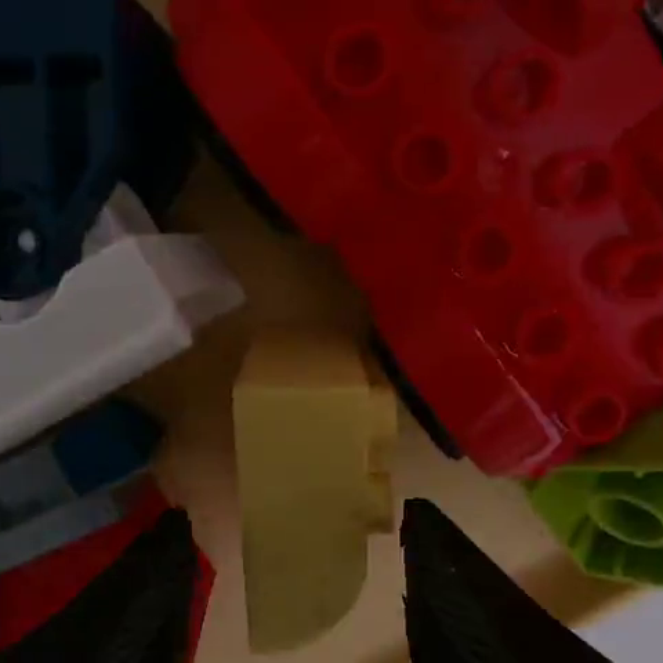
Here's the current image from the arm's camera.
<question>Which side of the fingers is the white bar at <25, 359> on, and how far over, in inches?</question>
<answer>I'd say 1.4 inches to the left.</answer>
